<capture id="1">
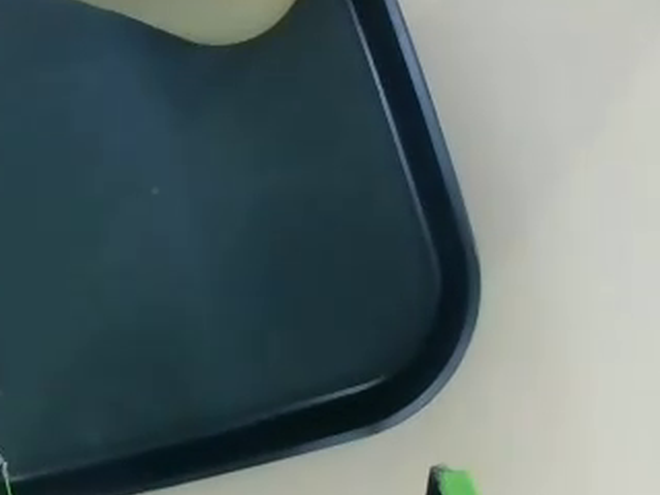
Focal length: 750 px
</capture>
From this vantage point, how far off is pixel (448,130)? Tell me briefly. Approximately 274 millimetres.
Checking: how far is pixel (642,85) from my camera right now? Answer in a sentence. It's 271 millimetres away.
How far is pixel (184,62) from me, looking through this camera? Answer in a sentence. I'd say 266 millimetres.
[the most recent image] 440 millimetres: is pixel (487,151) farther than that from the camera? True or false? false
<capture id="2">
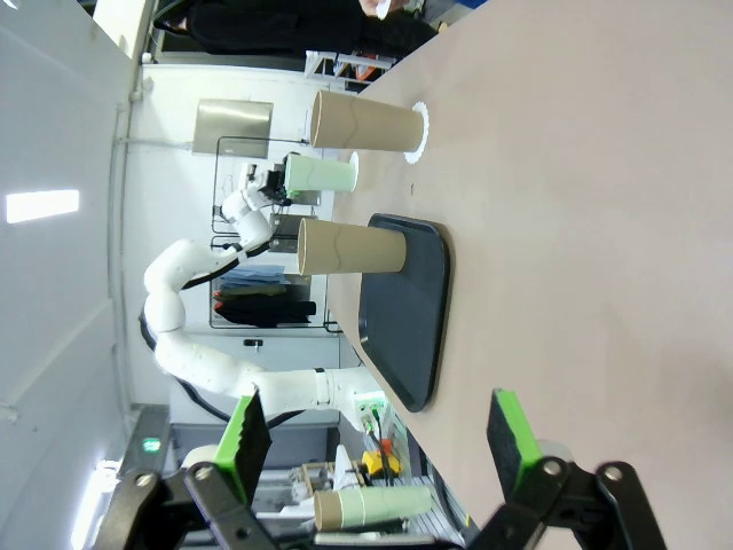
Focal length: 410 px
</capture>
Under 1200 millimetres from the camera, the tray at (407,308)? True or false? true
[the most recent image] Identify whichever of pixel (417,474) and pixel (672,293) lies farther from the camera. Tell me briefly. Pixel (417,474), by depth.
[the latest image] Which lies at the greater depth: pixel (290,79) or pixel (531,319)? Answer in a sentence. It's pixel (290,79).
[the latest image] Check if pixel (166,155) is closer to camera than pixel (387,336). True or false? false
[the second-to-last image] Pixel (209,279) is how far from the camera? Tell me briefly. Maybe 276 millimetres.
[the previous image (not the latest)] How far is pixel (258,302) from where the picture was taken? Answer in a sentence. It's roughly 276 millimetres from the lens.
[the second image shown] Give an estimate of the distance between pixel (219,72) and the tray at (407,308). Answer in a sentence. I'd say 4102 millimetres.
